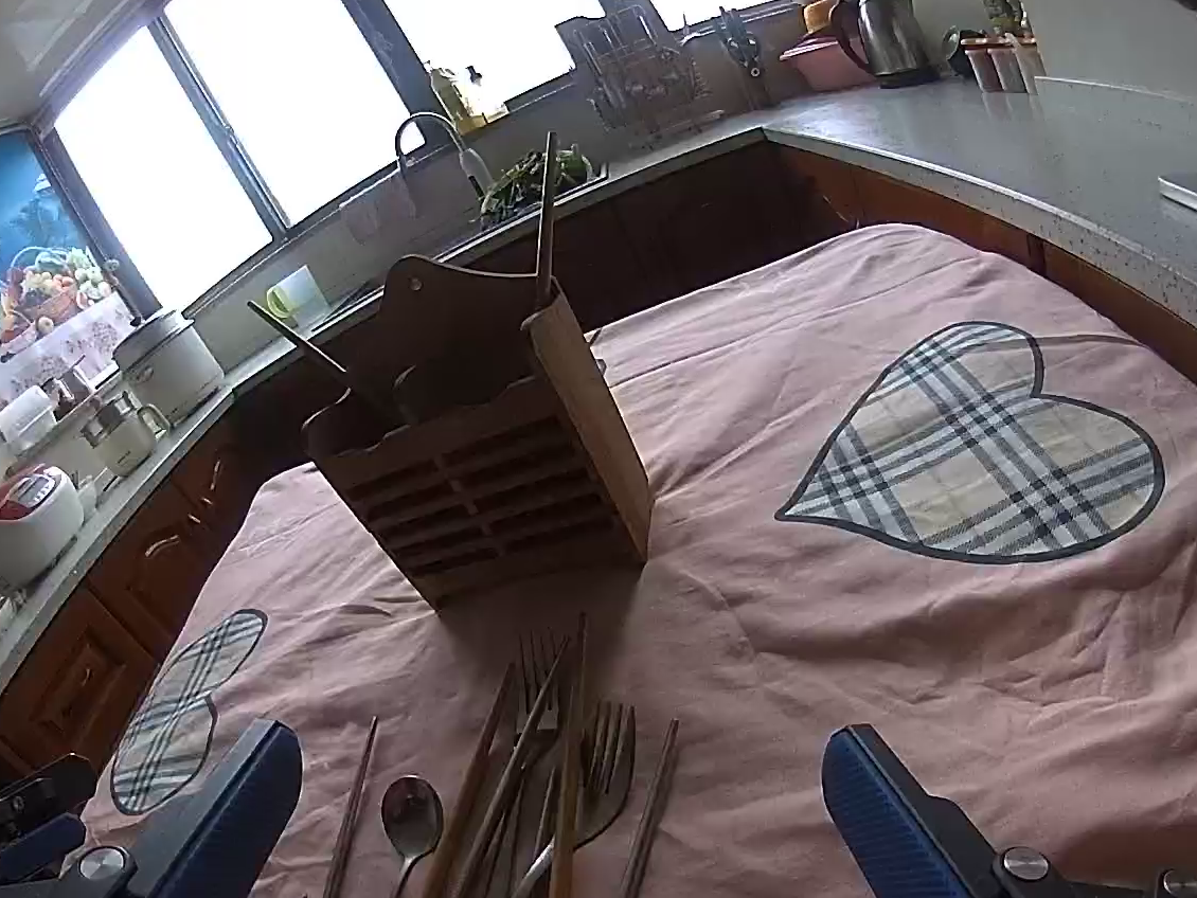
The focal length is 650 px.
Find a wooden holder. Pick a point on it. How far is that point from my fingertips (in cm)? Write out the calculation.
Where the fingertips would meet: at (562, 720), depth ≈ 12.9 cm
Wooden holder: at (529, 480), depth ≈ 31.7 cm
Forward = object depth − fingertip depth = 31.7 − 12.9 = 18.8 cm
Right of the fingertips ≈ -1.5 cm
Down from the fingertips ≈ -6.6 cm
Distance = √(forward² + right² + down²) = √(18.8² + (-1.5)² + (-6.6)²) = 20.0 cm
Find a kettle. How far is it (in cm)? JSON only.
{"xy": [888, 25], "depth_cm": 89.2}
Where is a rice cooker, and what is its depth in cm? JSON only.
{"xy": [22, 527], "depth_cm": 101.2}
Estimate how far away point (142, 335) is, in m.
1.494
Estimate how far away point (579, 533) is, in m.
0.336
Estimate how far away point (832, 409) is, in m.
0.356
